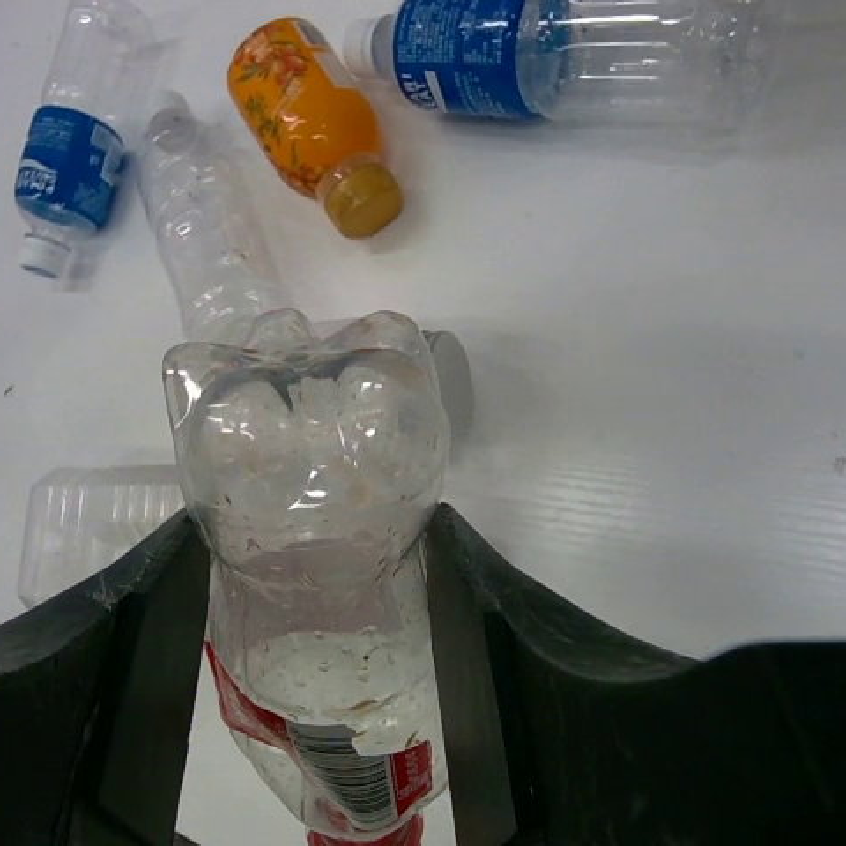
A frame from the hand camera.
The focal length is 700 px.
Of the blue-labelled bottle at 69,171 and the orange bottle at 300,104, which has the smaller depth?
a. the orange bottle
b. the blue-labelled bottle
a. the orange bottle

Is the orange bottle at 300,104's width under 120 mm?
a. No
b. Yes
b. Yes

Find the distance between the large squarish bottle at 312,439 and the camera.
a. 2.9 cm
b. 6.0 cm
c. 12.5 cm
c. 12.5 cm

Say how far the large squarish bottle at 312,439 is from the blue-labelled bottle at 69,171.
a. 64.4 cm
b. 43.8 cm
b. 43.8 cm

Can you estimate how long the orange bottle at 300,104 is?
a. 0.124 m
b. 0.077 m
a. 0.124 m

